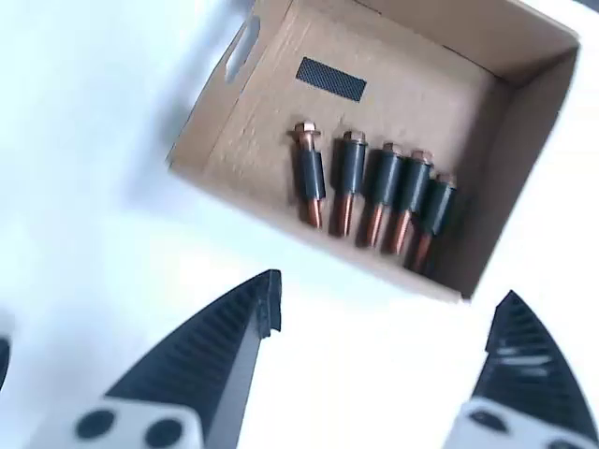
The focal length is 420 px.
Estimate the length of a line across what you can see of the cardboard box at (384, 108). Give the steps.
Actual size ≈ 19.6 cm
Opposite edges: (235, 37), (526, 176)
Size in pixels = √((526 - 235)² + (176 - 37)²) = 322 px
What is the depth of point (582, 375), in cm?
30.2
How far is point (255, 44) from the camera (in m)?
0.282
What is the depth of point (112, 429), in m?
0.072
